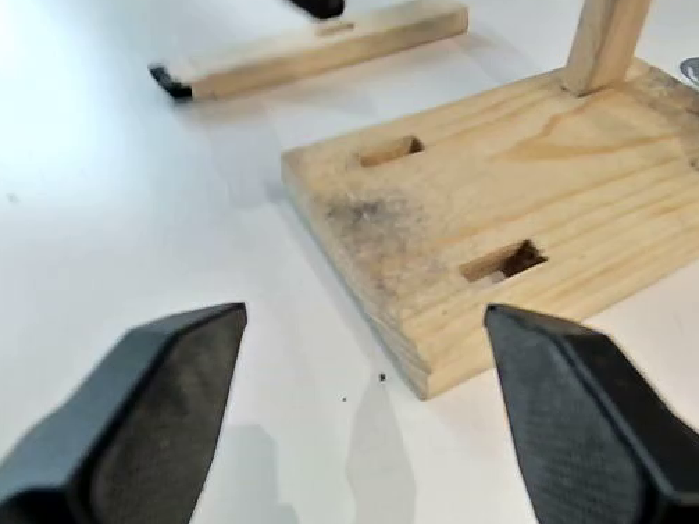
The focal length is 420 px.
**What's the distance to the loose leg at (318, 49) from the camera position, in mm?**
Its depth is about 295 mm.

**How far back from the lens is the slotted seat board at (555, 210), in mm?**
Close to 183 mm.

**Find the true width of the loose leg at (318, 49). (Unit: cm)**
3.5 cm

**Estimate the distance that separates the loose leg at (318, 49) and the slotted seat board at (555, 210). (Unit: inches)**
Looks like 8.2 in.

